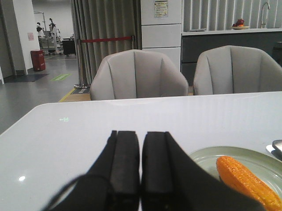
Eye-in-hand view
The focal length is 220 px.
[INFO] distant one of the plate seen at (x=207, y=155), the corn seen at (x=249, y=181): The plate.
[INFO] d(the plate seen at (x=207, y=155), point (x=77, y=189)): 41.3 cm.
[INFO] point (x=18, y=126) camera depth: 65.8 cm.
[INFO] point (x=242, y=68) depth (from camera): 119.1 cm.
